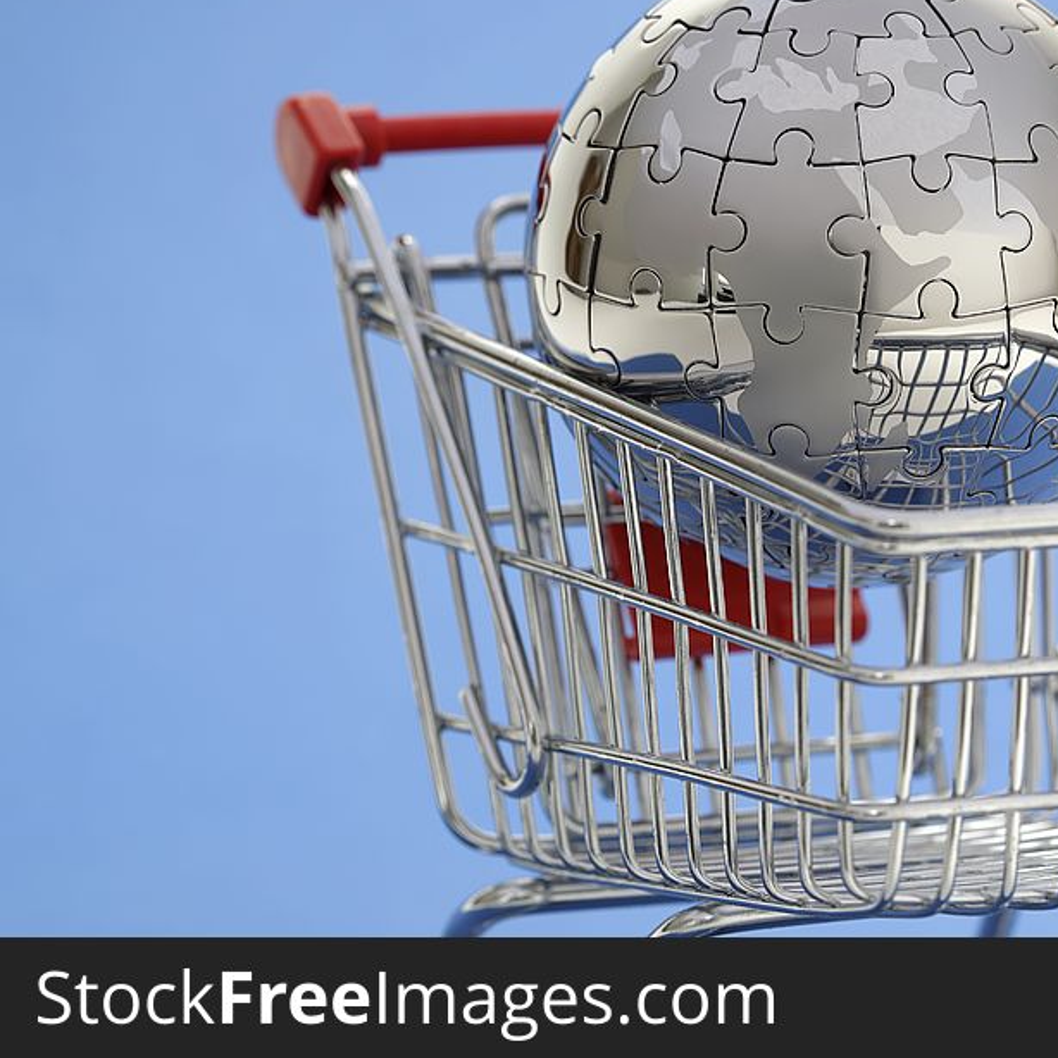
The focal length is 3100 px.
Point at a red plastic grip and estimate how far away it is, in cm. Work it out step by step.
Pixel: (378, 136)
Edges: (274, 147), (557, 123)
Size in pixels = √((557 - 274)² + (147 - 123)²) = 284 px
Real size ≈ 3.8 cm
Depth = focal length · real size / size in pixels = 3100 · 3.8 / 284 = 41.5 cm
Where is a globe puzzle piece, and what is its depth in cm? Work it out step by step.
Pixel: (919, 102)
Edges: (893, 14), (945, 185)
Size in pixels = √((945 - 893)² + (185 - 14)²) = 179 px
Real size ≈ 2.1 cm
Depth = focal length · real size / size in pixels = 3100 · 2.1 / 179 = 36.4 cm
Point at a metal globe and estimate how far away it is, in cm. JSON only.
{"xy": [857, 233], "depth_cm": 35.5}
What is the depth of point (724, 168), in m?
0.36
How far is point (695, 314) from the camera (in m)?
0.36
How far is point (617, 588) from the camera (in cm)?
36.6
